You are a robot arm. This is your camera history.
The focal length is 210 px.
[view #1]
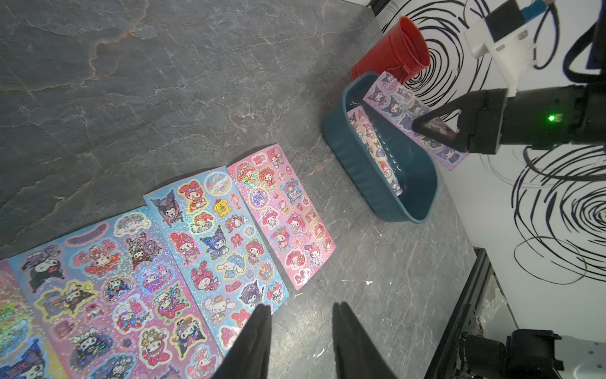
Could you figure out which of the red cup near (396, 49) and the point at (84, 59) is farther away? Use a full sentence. As for the red cup near (396, 49) and the point at (84, 59), the farther away is the red cup near (396, 49).
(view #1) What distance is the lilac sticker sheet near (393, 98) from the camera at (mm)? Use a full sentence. Relative to the camera, the lilac sticker sheet near (393, 98) sits at a depth of 329 mm.
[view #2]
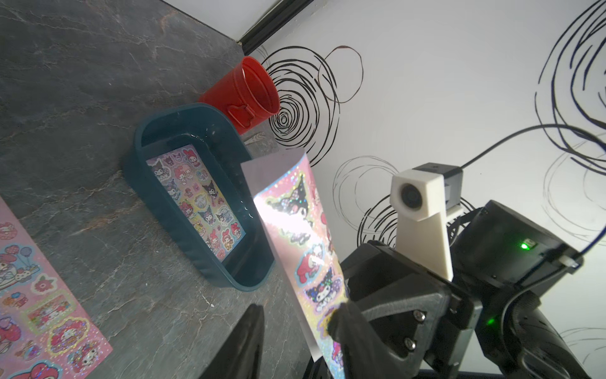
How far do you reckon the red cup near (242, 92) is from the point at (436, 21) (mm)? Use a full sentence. The vector from the red cup near (242, 92) to the point at (436, 21) has a length of 429 mm.
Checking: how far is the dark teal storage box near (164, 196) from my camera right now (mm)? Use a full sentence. The dark teal storage box near (164, 196) has a depth from the camera of 221 mm.
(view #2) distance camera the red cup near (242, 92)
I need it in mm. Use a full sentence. The camera is separated from the red cup near (242, 92) by 330 mm.
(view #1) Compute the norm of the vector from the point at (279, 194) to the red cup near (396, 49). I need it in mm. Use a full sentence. Going straight from the point at (279, 194) to the red cup near (396, 49) covers 317 mm.
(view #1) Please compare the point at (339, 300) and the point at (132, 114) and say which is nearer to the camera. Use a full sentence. Of the point at (339, 300) and the point at (132, 114), the camera is closer to the point at (132, 114).
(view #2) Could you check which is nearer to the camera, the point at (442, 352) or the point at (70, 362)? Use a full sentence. Of the point at (442, 352) and the point at (70, 362), the shallower in depth is the point at (442, 352).
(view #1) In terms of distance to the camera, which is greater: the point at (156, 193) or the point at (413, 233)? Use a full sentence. Between the point at (156, 193) and the point at (413, 233), the more distant from the lens is the point at (413, 233).
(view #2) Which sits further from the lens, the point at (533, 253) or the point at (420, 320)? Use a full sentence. Of the two, the point at (420, 320) and the point at (533, 253), the farther is the point at (533, 253).
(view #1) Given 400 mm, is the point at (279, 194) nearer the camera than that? yes
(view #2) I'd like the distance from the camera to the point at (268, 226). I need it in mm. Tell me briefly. The point at (268, 226) is at a depth of 90 mm.
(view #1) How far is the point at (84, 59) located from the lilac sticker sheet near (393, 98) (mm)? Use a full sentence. Measured point to point, the point at (84, 59) and the lilac sticker sheet near (393, 98) are 376 mm apart.
